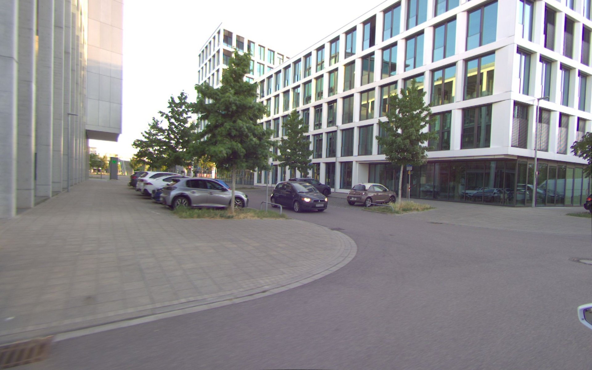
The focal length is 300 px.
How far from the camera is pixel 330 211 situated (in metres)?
15.1

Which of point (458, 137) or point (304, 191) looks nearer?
point (304, 191)

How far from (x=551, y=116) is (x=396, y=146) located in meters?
13.5

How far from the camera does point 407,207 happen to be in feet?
56.9

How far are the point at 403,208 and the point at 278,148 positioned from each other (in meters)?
14.5

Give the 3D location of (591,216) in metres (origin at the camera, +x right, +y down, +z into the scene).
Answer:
(14.43, 1.38, 14.94)

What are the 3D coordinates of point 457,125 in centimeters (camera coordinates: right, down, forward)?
(1174, -442, 2245)

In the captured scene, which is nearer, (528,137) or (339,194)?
(528,137)

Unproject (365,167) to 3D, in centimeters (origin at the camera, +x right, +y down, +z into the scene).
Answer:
(709, -199, 3216)

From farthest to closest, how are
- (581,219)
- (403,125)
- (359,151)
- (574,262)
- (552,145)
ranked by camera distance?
(359,151) > (552,145) > (403,125) > (581,219) > (574,262)

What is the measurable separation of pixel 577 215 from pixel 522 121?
8175mm

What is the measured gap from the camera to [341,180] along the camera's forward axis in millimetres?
34380

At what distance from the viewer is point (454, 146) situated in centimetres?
2249

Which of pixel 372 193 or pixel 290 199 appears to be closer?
pixel 290 199

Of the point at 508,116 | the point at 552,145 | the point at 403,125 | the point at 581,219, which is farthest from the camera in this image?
the point at 552,145

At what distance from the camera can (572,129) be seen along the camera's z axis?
23621 millimetres

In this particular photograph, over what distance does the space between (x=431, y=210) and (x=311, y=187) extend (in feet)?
21.5

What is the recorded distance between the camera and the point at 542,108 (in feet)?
72.1

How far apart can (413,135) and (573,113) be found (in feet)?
53.0

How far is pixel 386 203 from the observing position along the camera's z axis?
18.1m

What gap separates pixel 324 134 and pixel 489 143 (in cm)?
1858

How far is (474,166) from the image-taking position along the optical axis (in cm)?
5223

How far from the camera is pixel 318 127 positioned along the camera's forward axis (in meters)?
36.5
